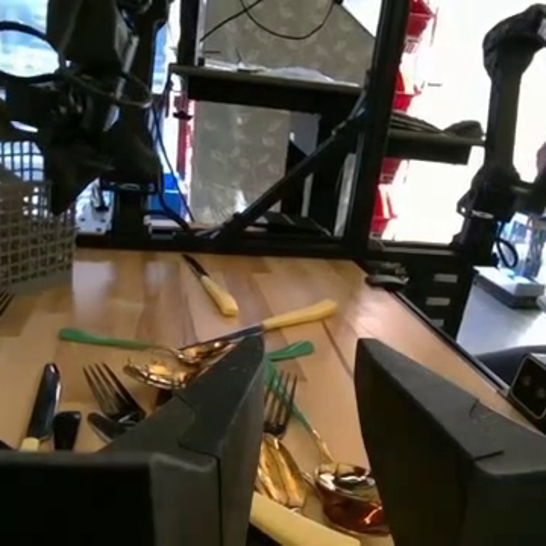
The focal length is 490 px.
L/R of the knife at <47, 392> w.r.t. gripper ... Left.
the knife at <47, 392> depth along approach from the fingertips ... 239 mm.
